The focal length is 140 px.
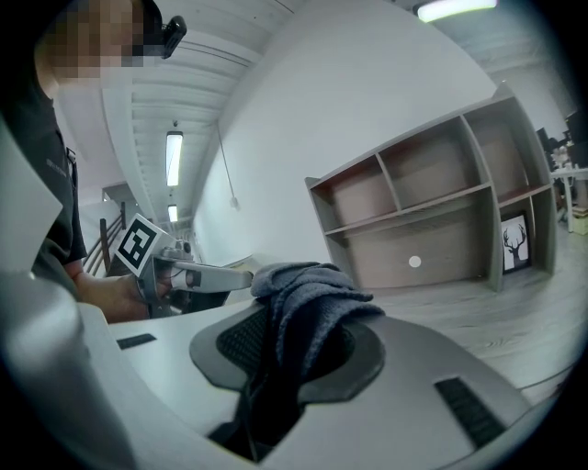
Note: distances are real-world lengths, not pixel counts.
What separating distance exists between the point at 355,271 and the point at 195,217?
4244 millimetres

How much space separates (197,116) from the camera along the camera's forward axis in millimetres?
1333

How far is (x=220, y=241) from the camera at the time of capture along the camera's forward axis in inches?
84.23

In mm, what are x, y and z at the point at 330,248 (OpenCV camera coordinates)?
(172, 77, 608)

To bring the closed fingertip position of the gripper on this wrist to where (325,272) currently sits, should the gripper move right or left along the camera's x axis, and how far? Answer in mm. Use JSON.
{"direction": "right", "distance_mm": 33}

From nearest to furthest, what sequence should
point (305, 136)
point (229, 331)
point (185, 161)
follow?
point (229, 331) → point (305, 136) → point (185, 161)

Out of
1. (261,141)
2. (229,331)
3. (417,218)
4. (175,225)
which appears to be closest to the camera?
(229,331)

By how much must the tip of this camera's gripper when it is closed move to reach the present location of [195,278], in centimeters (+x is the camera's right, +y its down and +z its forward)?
(-11.7, 0.8, 4.7)

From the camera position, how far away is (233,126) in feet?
4.12

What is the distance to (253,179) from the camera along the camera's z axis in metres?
1.15

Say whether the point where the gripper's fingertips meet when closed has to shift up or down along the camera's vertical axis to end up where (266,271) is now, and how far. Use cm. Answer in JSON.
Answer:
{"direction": "up", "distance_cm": 2.2}

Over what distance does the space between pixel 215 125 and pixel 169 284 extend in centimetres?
240.8

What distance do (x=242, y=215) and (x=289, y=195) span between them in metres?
0.72

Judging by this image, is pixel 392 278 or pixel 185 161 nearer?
pixel 392 278

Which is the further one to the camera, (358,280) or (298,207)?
(298,207)

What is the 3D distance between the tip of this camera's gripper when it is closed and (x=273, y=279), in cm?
2.1

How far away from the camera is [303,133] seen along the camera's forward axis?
0.72 meters

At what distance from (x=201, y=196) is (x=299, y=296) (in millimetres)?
3223

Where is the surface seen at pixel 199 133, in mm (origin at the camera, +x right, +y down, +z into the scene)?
(-1398, -1488, 1629)

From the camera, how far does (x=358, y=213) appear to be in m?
0.61

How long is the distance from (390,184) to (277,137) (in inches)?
32.33

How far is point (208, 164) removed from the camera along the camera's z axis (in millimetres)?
2015

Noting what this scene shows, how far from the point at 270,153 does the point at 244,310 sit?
1.07m

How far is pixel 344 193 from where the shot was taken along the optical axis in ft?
2.09

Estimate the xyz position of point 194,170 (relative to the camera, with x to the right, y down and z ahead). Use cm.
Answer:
(-199.2, -124.7, 237.3)

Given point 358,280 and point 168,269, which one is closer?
point 168,269

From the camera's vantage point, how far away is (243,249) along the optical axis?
1.53 meters
